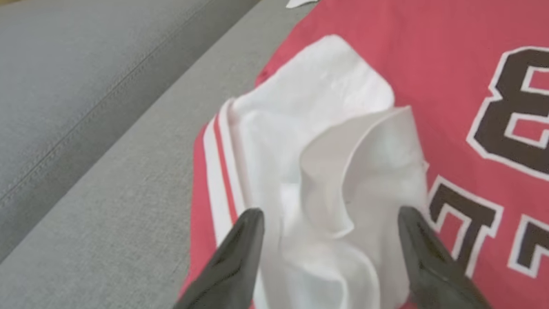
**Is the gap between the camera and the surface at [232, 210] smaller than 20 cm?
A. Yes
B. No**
A.

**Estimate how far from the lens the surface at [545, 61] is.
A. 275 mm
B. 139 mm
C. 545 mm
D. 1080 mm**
B.

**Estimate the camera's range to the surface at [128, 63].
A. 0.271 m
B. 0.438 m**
B.

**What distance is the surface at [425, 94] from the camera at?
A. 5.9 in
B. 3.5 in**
A.

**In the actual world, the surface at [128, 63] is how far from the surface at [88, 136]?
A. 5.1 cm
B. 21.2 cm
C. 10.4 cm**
C.

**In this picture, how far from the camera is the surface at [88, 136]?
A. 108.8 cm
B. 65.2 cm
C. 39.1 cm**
C.

